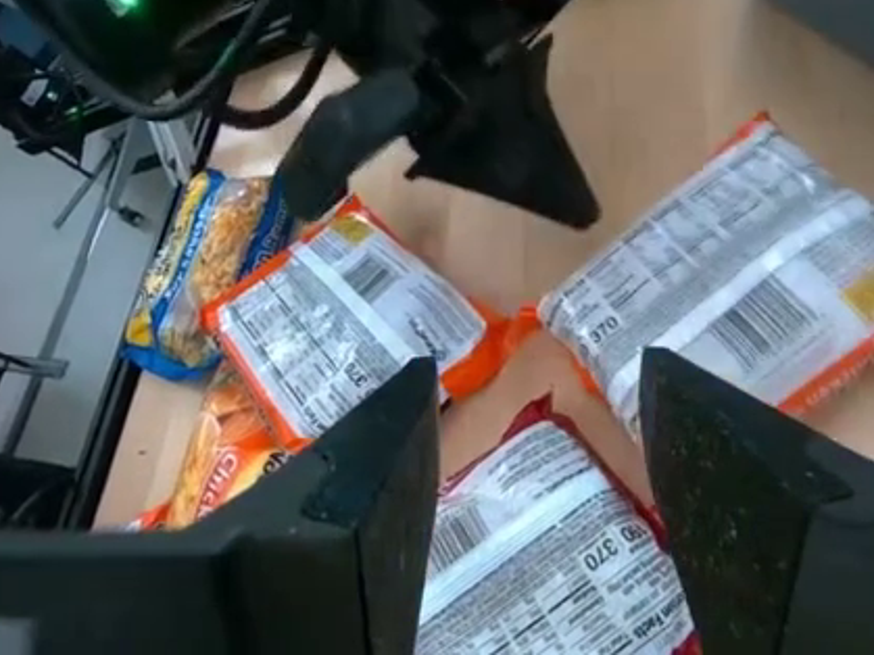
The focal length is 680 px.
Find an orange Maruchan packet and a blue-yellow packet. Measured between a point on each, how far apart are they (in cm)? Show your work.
Orange Maruchan packet: at (347, 309), depth ≈ 33.6 cm
Blue-yellow packet: at (230, 230), depth ≈ 41.6 cm
Difference across the image ≈ 9.7 cm
Depth difference = 41.6 - 33.6 = 8.0 cm
Straight-line distance = √(difference across the image² + depth difference²) = √(9.7² + 8.0²) = 12.6 cm
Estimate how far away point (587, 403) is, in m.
0.292
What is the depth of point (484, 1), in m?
0.250
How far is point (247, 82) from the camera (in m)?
0.558
